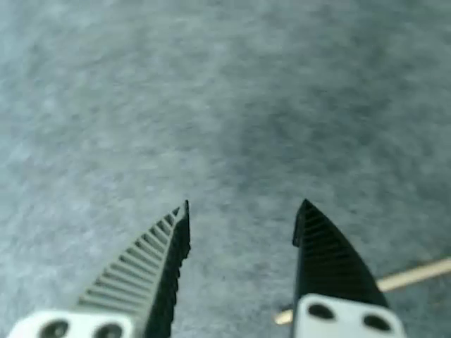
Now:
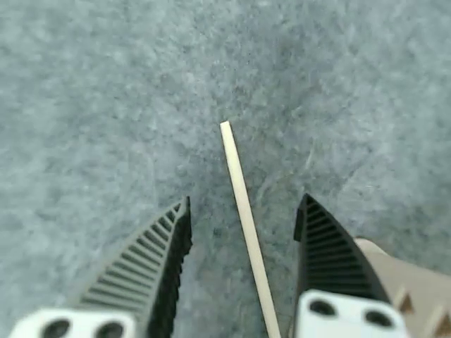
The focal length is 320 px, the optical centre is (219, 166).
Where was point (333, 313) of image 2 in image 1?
on the gripper
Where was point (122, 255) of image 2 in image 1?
on the gripper
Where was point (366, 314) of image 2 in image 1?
on the gripper
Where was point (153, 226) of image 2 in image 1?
on the gripper
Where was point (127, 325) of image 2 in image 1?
on the gripper
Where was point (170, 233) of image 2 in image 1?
on the gripper
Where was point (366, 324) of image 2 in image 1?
on the gripper
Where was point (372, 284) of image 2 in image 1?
on the gripper
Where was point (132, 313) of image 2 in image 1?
on the gripper
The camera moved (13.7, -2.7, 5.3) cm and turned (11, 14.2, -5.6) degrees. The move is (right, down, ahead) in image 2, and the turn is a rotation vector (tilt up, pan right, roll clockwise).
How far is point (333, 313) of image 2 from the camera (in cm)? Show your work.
In image 1: it moves with the camera, so can't triangulate
Estimated depth ≈ 6.7 cm
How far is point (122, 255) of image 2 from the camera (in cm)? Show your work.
In image 1: it moves with the camera, so can't triangulate
Estimated depth ≈ 9.7 cm
